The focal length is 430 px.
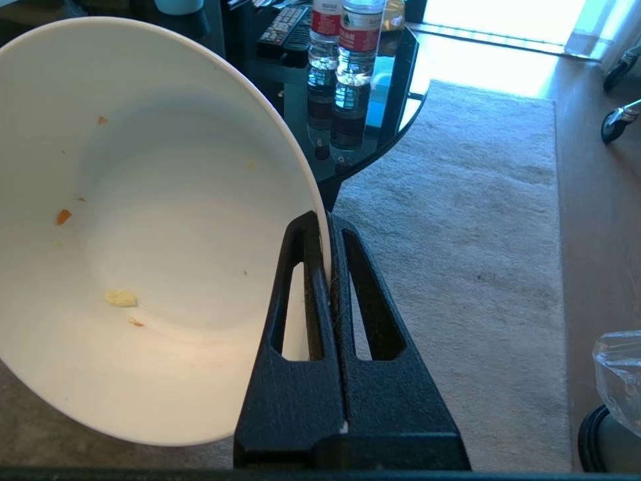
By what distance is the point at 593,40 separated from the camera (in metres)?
1.762

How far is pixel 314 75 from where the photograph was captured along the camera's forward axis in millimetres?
766

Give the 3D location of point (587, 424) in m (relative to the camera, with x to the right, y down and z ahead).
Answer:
(0.489, 0.339, 0.827)

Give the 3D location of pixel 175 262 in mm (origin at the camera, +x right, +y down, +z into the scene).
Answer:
(-59, 9, 170)

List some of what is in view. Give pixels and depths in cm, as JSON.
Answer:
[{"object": "tilted dish", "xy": [125, 221], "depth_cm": 16.6}]

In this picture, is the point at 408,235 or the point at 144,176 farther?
the point at 408,235

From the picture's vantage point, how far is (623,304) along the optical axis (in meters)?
1.029

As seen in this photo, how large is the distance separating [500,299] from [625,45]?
1.266 m

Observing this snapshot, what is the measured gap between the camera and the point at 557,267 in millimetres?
1083

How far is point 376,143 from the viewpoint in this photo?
0.646 meters

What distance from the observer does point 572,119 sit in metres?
1.525

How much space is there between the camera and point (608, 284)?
3.492ft

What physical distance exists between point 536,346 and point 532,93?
1070mm

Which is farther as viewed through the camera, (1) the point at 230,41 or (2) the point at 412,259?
(2) the point at 412,259

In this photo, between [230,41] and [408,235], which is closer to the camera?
[230,41]

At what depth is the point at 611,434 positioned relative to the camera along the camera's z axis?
81.6 centimetres

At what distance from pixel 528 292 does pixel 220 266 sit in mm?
1007

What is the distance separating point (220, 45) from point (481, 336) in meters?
0.794
